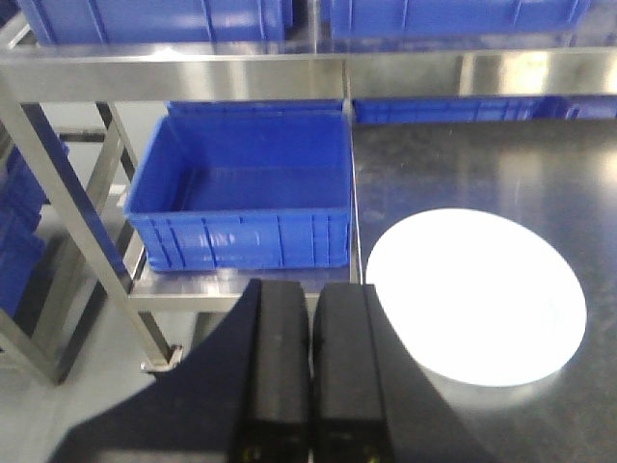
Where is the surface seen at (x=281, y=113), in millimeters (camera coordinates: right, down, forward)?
(-35, -218, 1081)

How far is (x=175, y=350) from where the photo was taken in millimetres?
1193

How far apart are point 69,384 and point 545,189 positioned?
3.924 ft

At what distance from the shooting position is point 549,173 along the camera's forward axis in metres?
0.542

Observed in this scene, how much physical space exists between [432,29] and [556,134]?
7.87 inches

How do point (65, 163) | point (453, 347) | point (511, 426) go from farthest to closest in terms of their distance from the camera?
1. point (65, 163)
2. point (453, 347)
3. point (511, 426)

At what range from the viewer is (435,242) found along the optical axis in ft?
1.584

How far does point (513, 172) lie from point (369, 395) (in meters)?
0.530

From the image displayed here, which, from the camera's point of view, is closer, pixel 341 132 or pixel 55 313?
pixel 341 132

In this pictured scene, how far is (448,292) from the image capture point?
1.451 feet

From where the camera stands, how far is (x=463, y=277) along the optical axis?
45.4 centimetres

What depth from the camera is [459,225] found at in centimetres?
48.4

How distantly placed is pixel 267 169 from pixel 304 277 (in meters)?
0.345

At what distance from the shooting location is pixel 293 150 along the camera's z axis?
1.151 m

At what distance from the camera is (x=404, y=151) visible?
0.583 metres

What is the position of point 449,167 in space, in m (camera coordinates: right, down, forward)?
(0.179, -0.049, 0.560)

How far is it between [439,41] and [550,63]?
4.98 inches

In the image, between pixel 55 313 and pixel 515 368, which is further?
pixel 55 313

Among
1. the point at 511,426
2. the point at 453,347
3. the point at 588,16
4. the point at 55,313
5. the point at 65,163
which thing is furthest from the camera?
the point at 55,313

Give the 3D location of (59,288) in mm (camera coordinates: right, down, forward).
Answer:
(-601, 201, 1218)

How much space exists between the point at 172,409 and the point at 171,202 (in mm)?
1057

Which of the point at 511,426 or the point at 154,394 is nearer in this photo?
the point at 154,394

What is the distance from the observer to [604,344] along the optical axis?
15.71 inches
